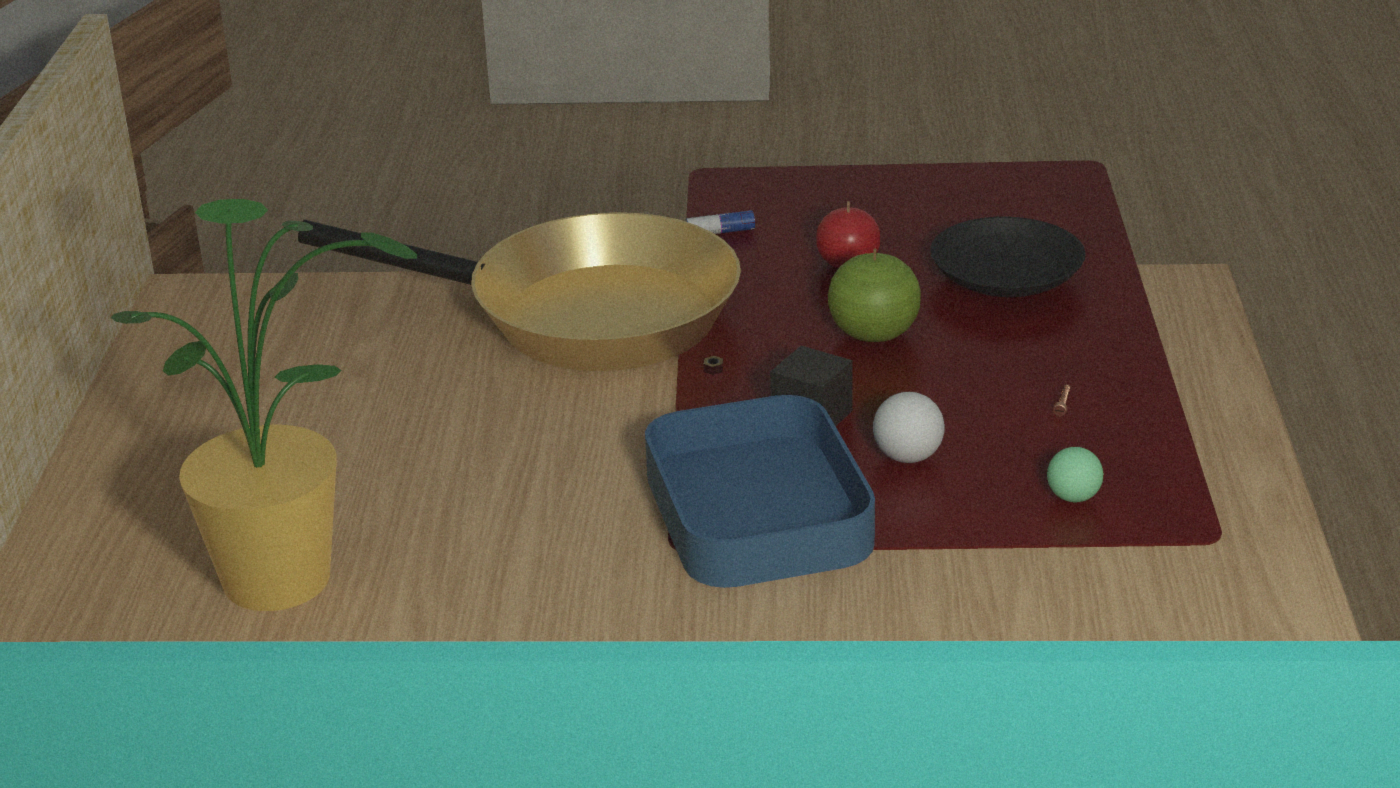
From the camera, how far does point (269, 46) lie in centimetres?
430.3

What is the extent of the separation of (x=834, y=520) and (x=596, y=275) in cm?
45.5

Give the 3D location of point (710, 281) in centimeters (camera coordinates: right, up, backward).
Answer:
(1.0, 10.3, -199.4)

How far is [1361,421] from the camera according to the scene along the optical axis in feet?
9.86

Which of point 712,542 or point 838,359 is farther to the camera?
point 838,359

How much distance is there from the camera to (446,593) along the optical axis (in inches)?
63.99

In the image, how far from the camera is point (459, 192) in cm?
371.3

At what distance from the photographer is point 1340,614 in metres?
1.57

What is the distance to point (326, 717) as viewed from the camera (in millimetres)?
1377

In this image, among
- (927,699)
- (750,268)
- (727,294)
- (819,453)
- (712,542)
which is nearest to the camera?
(927,699)

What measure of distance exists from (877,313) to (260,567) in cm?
58.6

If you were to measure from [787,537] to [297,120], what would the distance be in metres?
2.59

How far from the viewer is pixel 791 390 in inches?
70.15

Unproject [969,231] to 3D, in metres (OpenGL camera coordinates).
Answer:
(0.252, 0.152, -2.048)

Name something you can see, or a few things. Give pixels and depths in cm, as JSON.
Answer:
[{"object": "battery", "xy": [725, 222], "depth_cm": 209.6}, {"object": "ball", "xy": [908, 427], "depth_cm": 171.6}]

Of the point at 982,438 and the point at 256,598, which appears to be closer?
the point at 256,598

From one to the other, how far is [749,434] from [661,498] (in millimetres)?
122

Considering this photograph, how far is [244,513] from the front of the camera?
1.55 m
